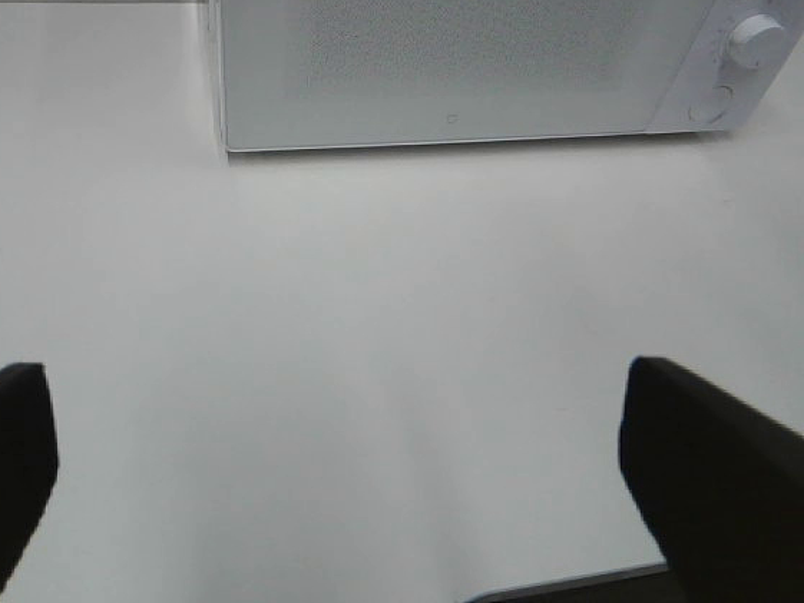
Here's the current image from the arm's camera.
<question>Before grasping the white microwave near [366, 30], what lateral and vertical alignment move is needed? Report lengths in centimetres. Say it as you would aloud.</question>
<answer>Right two centimetres; up three centimetres</answer>
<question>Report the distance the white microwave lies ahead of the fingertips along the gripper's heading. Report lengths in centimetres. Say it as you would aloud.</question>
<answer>Thirty-seven centimetres</answer>
